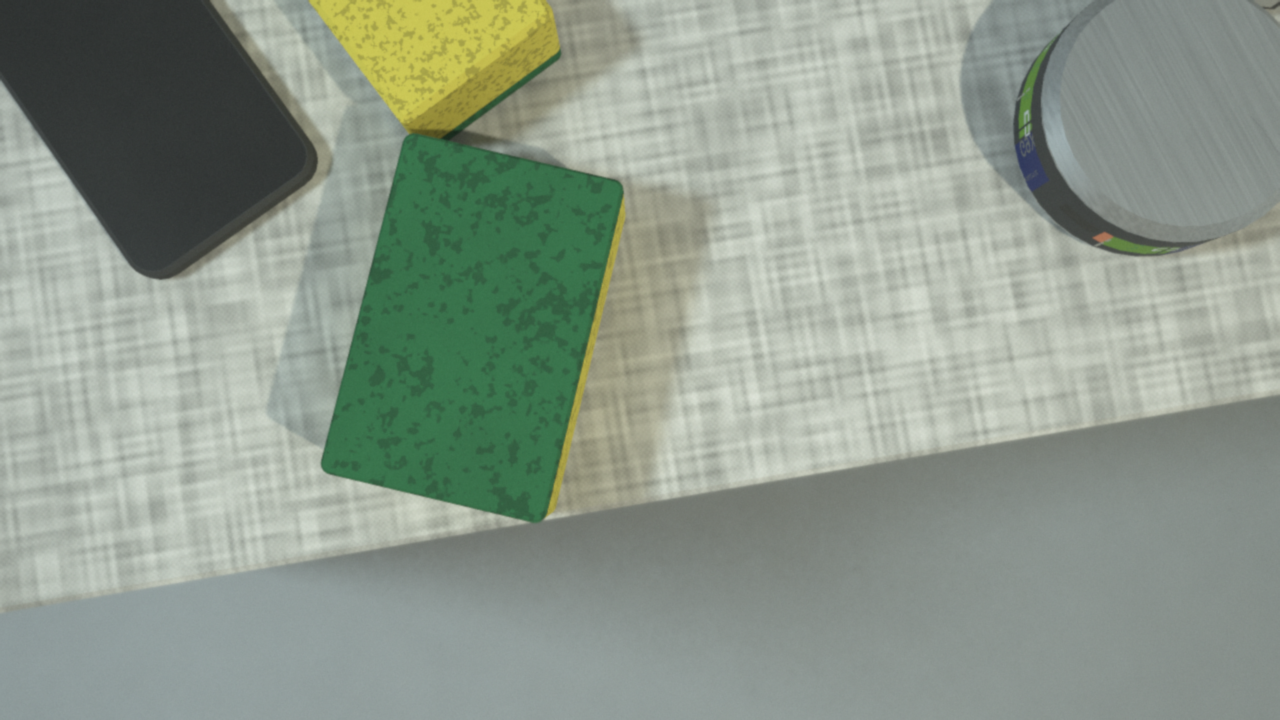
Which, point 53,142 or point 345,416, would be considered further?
point 53,142

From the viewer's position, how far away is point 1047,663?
4.118 ft

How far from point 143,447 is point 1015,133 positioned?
12.18 inches

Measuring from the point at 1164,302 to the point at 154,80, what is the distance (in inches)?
13.65

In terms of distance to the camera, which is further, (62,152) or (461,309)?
(62,152)

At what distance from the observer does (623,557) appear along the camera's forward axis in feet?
4.151

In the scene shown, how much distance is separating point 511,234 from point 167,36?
0.473 feet

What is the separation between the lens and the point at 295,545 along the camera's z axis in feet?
1.175

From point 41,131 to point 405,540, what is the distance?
0.183 m

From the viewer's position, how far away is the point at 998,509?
126.9 cm

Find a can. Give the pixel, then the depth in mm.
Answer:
(1154,123), 333 mm

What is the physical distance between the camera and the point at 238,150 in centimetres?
36.0

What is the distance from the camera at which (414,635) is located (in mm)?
1258

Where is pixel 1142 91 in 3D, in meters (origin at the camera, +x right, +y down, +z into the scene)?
(0.155, -0.083, 0.334)

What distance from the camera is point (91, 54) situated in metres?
0.363

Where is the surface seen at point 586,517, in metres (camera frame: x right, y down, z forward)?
(-0.063, 0.185, 1.269)

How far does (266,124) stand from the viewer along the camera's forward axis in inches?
14.21
